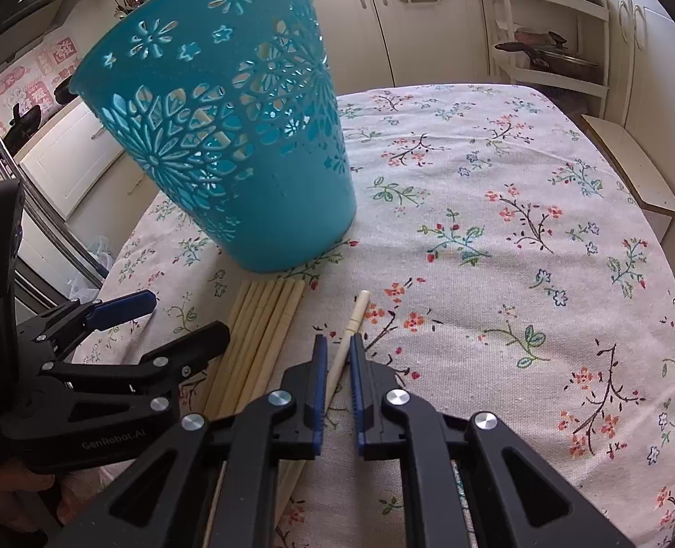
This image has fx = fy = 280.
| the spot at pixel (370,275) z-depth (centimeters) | 15.0 |
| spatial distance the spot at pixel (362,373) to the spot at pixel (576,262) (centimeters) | 13.1 |
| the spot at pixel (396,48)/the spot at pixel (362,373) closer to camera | spot at pixel (362,373) |
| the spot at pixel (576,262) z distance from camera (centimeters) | 11.3 |
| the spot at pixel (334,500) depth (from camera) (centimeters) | 8.7 |
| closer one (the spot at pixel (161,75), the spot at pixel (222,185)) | spot at pixel (161,75) |
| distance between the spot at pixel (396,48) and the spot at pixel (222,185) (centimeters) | 99.8 |
